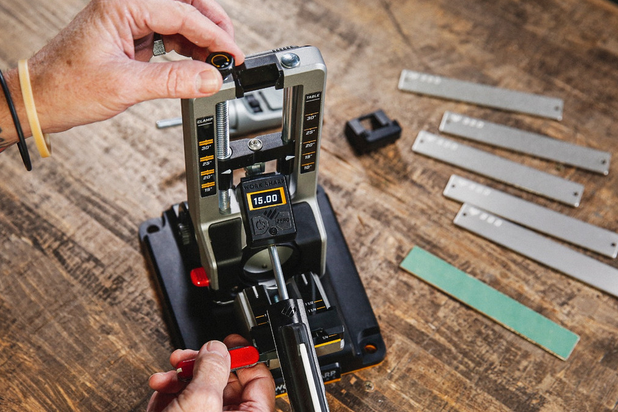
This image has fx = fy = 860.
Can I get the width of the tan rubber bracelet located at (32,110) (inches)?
0.2 in

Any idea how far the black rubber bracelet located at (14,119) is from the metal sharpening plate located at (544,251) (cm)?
33.8 cm

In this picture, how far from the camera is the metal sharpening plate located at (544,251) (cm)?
56.0 cm

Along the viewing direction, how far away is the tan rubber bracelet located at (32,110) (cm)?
45.3 cm

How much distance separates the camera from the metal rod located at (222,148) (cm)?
45.6 cm

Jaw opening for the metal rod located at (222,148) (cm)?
0.7 cm

